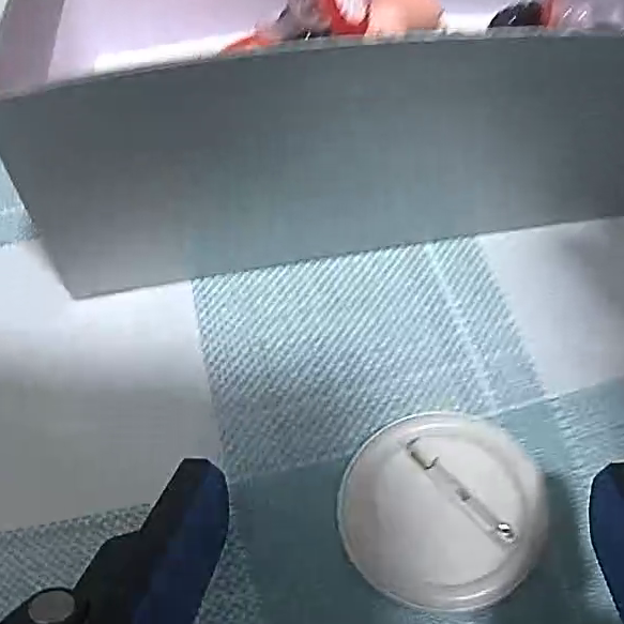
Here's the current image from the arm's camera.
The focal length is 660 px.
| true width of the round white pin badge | 44 mm |
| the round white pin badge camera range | 128 mm |
